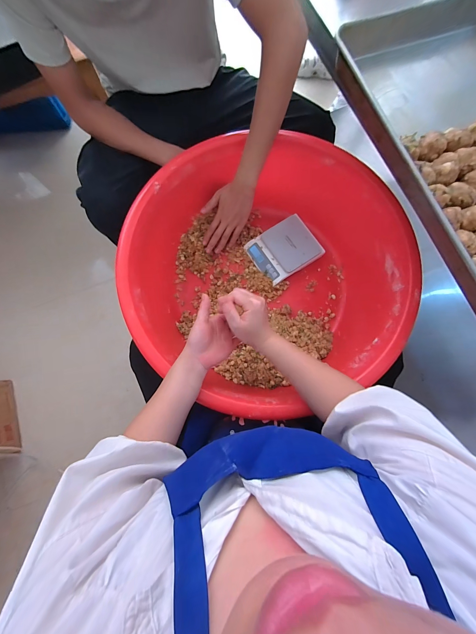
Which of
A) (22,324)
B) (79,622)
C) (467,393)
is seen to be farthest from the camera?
(22,324)

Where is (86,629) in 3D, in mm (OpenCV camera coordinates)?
(-103, 212, 166)

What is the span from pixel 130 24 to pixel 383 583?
3.088 ft

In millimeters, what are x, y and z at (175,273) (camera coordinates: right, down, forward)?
(-178, -125, 697)

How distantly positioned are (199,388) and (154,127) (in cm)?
75.9

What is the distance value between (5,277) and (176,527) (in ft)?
5.54

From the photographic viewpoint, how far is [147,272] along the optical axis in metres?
0.57

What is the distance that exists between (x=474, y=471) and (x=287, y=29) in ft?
2.30

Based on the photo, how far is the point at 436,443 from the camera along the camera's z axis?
0.27 metres

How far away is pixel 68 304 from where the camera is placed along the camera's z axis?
1.54m

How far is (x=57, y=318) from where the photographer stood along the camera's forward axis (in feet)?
4.91

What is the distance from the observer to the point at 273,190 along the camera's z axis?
0.72 metres

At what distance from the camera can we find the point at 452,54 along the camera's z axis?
19.76 inches

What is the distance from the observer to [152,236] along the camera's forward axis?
0.58 metres

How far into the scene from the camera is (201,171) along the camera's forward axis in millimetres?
602

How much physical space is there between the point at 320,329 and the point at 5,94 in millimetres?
1256

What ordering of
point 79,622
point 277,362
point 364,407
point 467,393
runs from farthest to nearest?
point 467,393 → point 277,362 → point 364,407 → point 79,622

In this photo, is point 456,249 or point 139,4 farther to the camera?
point 139,4

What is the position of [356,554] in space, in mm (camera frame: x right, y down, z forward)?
(82, 164, 168)

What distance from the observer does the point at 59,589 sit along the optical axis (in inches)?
7.18

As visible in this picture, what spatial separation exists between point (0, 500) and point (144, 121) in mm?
1517

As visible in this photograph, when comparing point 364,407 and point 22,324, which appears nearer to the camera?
point 364,407

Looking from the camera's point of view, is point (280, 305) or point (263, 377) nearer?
point (263, 377)
